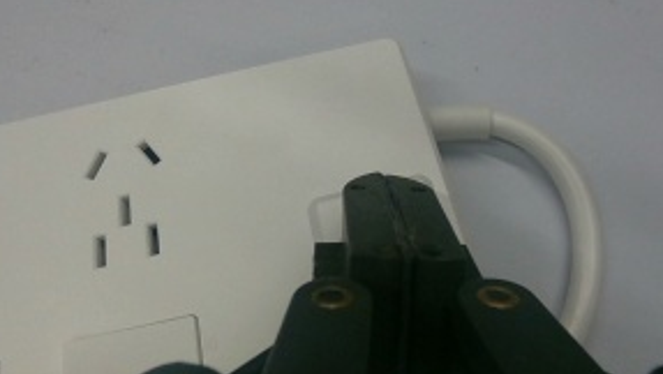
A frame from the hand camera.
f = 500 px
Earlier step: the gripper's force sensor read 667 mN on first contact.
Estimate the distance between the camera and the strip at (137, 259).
116 mm.
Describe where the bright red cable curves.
The cable is white, not red; it curves down the right side
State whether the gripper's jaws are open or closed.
Closed together
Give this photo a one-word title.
Electricity
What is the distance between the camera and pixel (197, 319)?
110 mm.
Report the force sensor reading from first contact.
667 mN
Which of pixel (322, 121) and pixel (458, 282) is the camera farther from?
Pixel (322, 121).
